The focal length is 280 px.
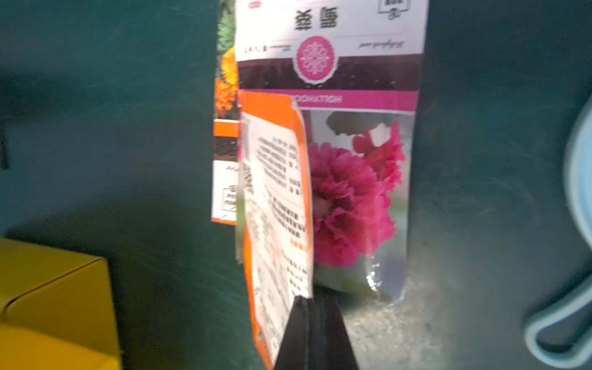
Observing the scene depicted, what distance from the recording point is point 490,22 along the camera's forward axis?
12.7 cm

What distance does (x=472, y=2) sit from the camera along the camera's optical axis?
5.04 inches

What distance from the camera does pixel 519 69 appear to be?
127mm

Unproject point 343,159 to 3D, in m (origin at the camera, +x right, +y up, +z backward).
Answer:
(0.026, 0.014, -0.153)

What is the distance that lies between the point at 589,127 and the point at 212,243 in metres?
0.230

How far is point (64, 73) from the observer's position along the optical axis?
0.254 m

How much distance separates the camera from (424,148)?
5.92 inches

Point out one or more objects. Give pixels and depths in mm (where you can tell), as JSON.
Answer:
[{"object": "marigold-front bag", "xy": [226, 64], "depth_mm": 186}, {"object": "pink-flower bag", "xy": [352, 189], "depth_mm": 155}, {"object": "orange-backed bag", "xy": [277, 224]}]

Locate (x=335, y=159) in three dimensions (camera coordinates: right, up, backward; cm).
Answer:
(2.2, 1.4, -15.5)

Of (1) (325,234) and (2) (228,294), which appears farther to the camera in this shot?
(2) (228,294)

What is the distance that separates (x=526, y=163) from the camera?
134 millimetres

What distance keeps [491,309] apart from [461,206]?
5.5 centimetres

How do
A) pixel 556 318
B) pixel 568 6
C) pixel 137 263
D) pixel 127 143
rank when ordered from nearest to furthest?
pixel 568 6, pixel 556 318, pixel 127 143, pixel 137 263

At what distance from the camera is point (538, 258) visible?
141 mm

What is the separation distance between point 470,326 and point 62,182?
1.191ft

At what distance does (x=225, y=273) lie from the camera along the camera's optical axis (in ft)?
0.734

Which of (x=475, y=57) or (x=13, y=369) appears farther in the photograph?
(x=13, y=369)

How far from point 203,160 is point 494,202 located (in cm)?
18.6
